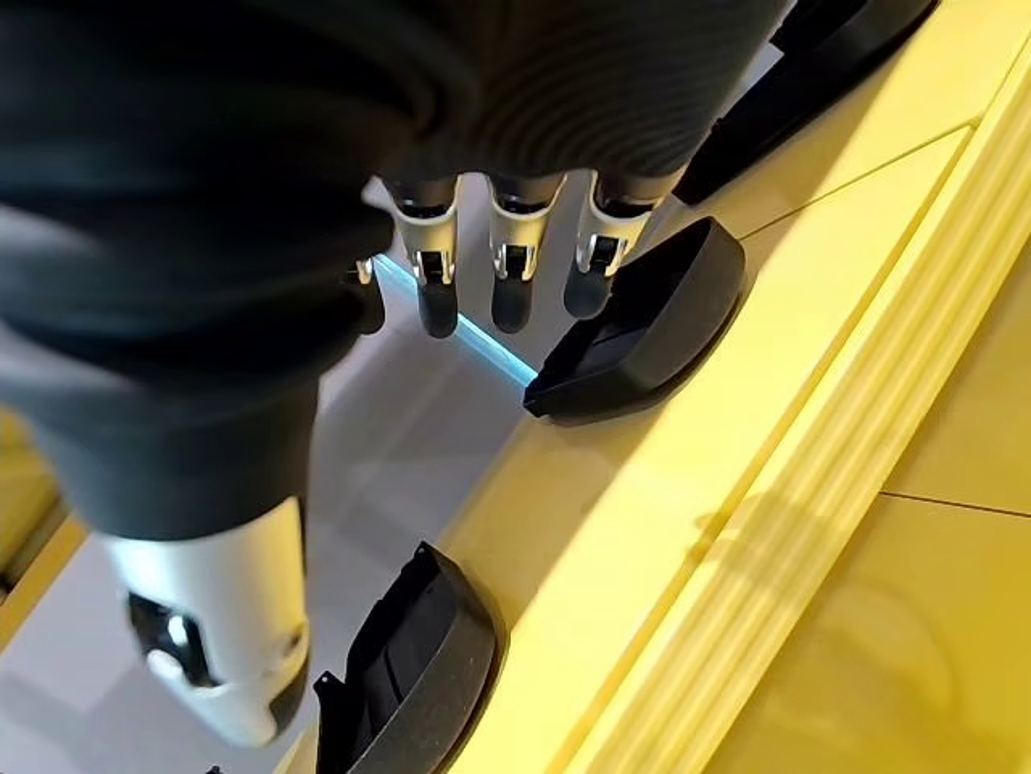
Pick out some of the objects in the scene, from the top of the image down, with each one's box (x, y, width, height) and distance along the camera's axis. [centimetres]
1. black plastic part: [675, 0, 263, 205]; 38.0 cm
2. black plastic part: [491, 276, 42, 58]; 17.7 cm
3. black plastic part: [419, 281, 39, 58]; 18.0 cm

